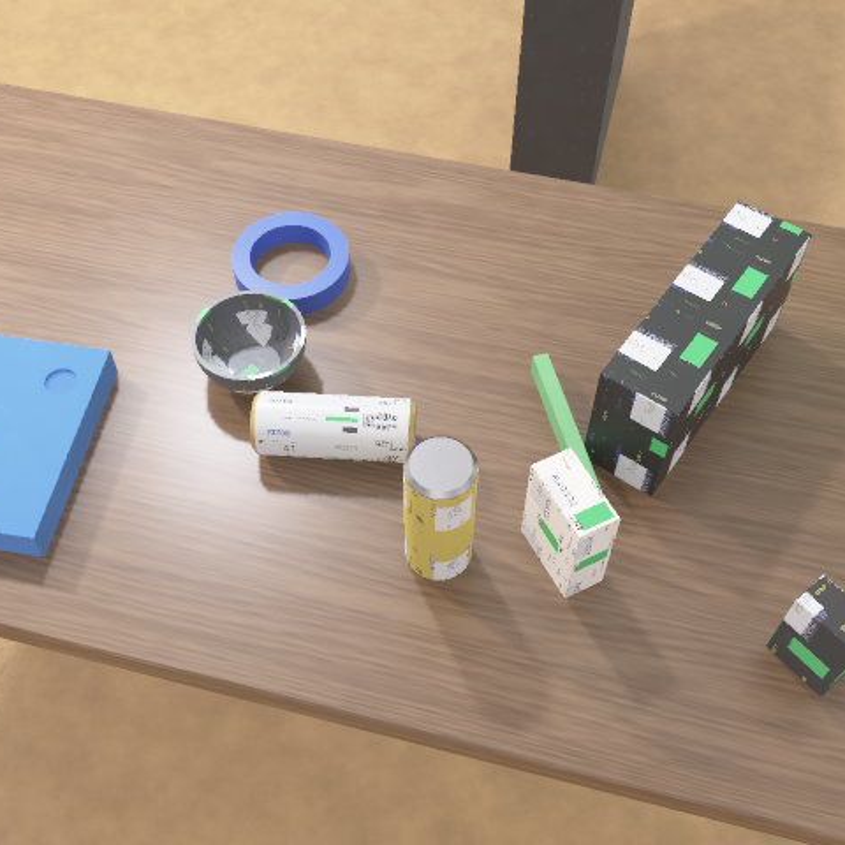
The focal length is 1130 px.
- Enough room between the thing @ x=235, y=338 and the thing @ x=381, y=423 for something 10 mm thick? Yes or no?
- No
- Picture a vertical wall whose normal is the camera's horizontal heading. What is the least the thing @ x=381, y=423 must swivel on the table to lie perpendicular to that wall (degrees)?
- 86 degrees
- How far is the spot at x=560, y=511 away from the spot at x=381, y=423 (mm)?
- 177 mm
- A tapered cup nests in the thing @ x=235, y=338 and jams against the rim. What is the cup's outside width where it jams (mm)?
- 91 mm
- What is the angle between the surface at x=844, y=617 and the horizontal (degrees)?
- 0 degrees
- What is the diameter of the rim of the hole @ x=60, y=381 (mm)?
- 27 mm
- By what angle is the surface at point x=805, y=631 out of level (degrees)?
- 90 degrees
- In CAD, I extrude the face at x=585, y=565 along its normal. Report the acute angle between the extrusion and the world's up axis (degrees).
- 90 degrees
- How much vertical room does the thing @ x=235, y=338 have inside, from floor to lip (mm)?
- 43 mm
